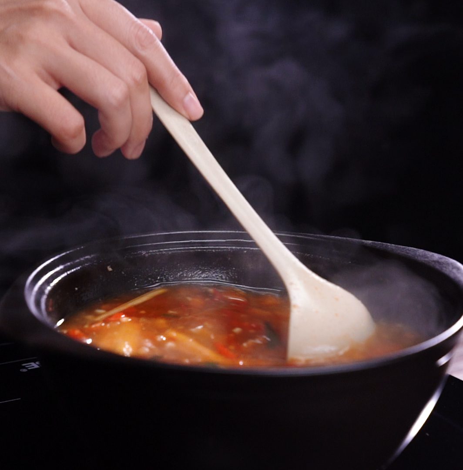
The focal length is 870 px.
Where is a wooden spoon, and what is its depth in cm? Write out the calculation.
Pixel: (304, 287)
Edges: (150, 89), (346, 347)
Span in pixels = sqrt((346 - 150)**2 + (347 - 89)**2) = 324 px
Actual span ~ 18.5 cm
Distance from the camera = focal length * actual span / span in pixels = 870 * 18.5 / 324 = 49.7 cm
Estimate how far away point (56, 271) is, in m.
0.490
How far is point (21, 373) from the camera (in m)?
0.537
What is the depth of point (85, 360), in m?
0.373
